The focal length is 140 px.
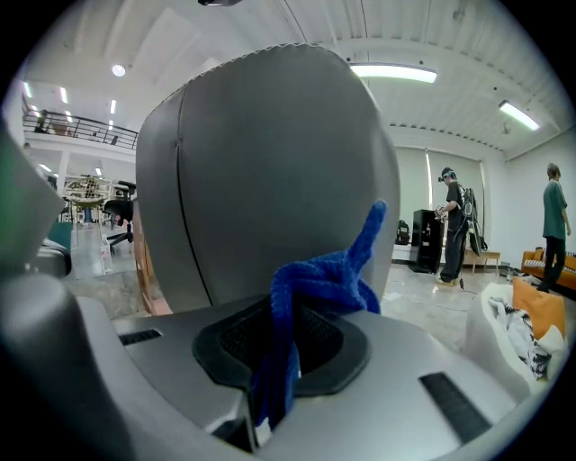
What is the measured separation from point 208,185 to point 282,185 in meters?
0.07

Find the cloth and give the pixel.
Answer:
(324,280)

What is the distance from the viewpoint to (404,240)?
215.9 centimetres

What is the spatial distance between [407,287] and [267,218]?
1953mm

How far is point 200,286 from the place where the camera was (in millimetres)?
144

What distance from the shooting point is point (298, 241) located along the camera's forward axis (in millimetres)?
105

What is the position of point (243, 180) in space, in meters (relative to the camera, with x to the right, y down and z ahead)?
(-0.034, -0.037, 0.098)

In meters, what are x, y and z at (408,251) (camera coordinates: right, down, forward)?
(2.317, 0.429, 2.113)

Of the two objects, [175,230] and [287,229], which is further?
[175,230]

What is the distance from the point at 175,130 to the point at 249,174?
4.03 inches

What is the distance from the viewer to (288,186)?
0.312ft

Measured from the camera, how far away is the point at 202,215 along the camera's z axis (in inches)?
4.43

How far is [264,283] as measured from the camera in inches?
4.70

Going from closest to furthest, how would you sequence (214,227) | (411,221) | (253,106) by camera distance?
(253,106) < (214,227) < (411,221)

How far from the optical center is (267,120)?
0.08m

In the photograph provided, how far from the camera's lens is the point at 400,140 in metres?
2.09

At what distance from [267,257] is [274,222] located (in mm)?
31
